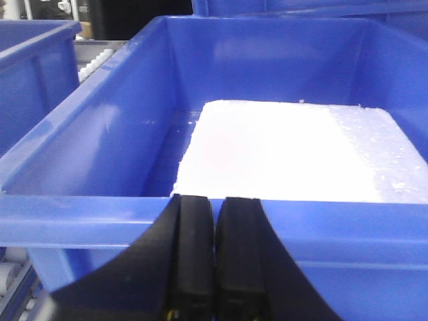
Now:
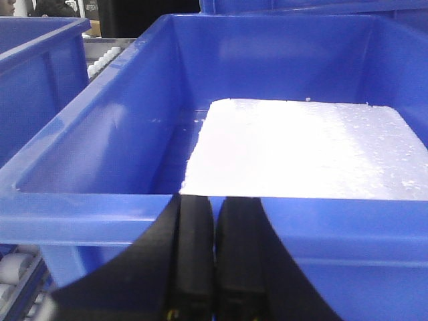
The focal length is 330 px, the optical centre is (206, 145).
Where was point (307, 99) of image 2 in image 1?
[301, 101]
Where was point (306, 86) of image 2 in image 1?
[300, 88]
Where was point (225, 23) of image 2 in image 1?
[217, 25]
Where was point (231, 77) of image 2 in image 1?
[224, 79]
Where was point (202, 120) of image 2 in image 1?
[196, 122]
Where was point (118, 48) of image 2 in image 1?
[110, 50]
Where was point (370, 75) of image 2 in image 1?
[363, 77]
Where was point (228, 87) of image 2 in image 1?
[221, 90]
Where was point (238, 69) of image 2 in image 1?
[231, 72]
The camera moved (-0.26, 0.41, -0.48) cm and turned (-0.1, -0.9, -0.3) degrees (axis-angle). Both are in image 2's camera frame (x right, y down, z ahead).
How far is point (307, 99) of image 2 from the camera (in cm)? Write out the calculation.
In image 1: (301, 101)
Lens distortion: small
Corrected for the turn = (301, 101) rotated by (0.1, 0.9, 0.3) degrees = (307, 101)
Parallax in y = 101 − 99 = 2 px, too small to triangulate
Depth by eye ≈ 58.0 cm
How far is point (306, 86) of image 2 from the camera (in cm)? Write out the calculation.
In image 1: (300, 88)
Lens distortion: small
Corrected for the turn = (300, 88) rotated by (0.1, 0.9, 0.3) degrees = (306, 88)
Parallax in y = 88 − 86 = 2 px, too small to triangulate
Depth by eye ≈ 57.1 cm
